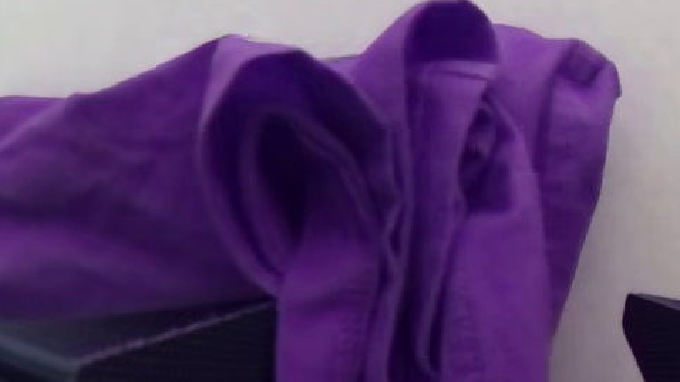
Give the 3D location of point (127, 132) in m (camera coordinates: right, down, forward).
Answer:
(-0.061, -0.015, 0.128)

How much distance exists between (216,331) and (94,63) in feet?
0.600

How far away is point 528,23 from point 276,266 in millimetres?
115

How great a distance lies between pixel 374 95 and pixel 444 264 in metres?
0.031

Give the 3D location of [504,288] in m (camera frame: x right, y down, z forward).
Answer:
(0.026, 0.016, 0.076)

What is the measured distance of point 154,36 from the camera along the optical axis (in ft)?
0.641

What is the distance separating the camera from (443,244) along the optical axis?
7.8cm

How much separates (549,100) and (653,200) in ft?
0.206

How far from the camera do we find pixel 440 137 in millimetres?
82

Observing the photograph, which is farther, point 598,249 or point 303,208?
point 598,249

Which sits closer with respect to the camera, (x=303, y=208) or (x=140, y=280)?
(x=303, y=208)

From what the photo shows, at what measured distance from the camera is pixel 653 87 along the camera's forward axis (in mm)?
129

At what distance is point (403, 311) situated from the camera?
81 millimetres

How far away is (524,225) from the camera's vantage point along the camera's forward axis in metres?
0.080

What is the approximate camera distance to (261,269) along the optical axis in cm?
8.9

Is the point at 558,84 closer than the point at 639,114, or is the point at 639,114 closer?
the point at 558,84

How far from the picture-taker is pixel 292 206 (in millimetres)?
90
